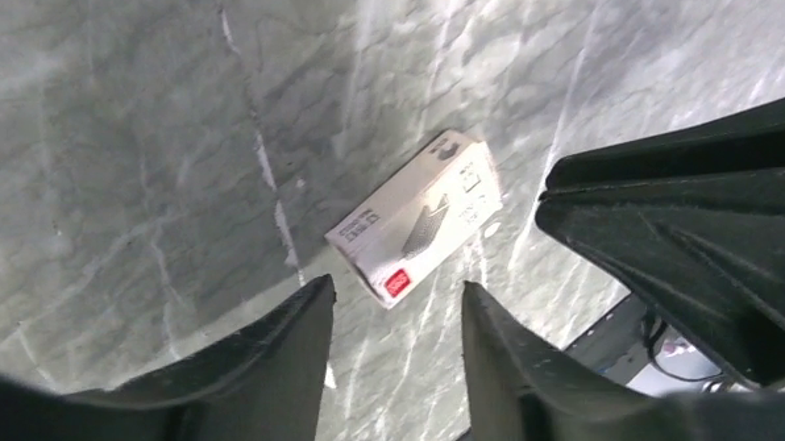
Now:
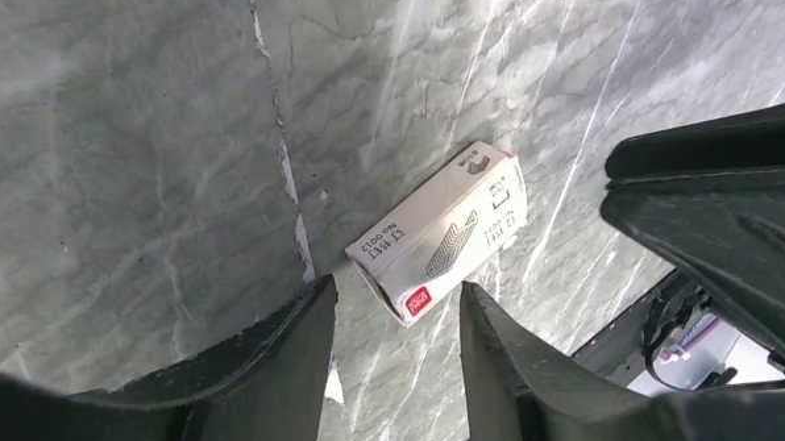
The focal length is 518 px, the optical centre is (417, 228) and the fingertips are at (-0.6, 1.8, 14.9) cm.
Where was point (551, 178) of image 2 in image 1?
[527, 166]
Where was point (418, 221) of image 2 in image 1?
[392, 205]
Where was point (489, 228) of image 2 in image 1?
[463, 212]
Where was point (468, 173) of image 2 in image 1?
[438, 159]
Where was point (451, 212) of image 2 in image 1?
[423, 196]
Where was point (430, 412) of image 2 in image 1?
[425, 401]
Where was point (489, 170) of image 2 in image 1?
[458, 155]
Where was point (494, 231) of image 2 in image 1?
[468, 214]
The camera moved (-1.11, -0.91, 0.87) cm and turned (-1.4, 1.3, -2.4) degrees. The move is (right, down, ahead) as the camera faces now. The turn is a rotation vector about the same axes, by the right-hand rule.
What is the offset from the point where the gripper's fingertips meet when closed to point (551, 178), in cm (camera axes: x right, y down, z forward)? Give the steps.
Match in image 1: (527, 166)
Lens distortion: small
With the camera's turn undone = (527, 166) rotated by (1.4, -1.3, 2.4) degrees = (518, 158)
Disparity in x = 518 − 551 = -33 px
Pixels from centre = 518 − 417 = 101 px
Depth = (focal length × move right − pixels from centre × move ahead) ÷ disparity = (518 × (-1.11) − 101 × 0.87) ÷ (-33) = (-574.98 − 87.87) ÷ (-33) = -662.85 ÷ (-33) = 20.1 cm
Right of the camera = (x − centre x) × depth ÷ focal length = (551 − 417) × 20.1 ÷ 518 = 5.2 cm
Down from the camera = (y − centre y) × depth ÷ focal length = (178 − 228) × 20.1 ÷ 518 = -1.9 cm
From the fingertips = (right, down, depth) − fingertips = (5.2, -1.9, 20.1) − (-0.6, 1.8, 14.9) = (5.8, -3.7, 5.2) cm
Would the fingertips close on that exact spot? no
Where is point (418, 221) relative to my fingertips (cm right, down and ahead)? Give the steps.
Match in image 1: (392, 205)
Lens distortion: small
With the camera's turn undone = (392, 205) rotated by (1.4, -1.3, 2.4) degrees = (381, 191)
Disparity in x = 381 − 418 = -37 px
Pixels from centre = 381 − 417 = -36 px
Depth = (focal length × move right − pixels from centre × move ahead) ÷ disparity = (518 × (-1.11) − (-36) × 0.87) ÷ (-37) = (-574.98 − (-31.32)) ÷ (-37) = -543.66 ÷ (-37) = 14.7 cm
Right of the camera = (x − centre x) × depth ÷ focal length = (418 − 417) × 14.7 ÷ 518 = 0.0 cm
Down from the camera = (y − centre y) × depth ÷ focal length = (221 − 228) × 14.7 ÷ 518 = -0.2 cm
From the fingertips = (right, down, depth) − fingertips = (0.0, -0.2, 14.7) − (-0.6, 1.8, 14.9) = (0.6, -2.0, -0.2) cm
Would the fingertips close on that exact spot? maybe
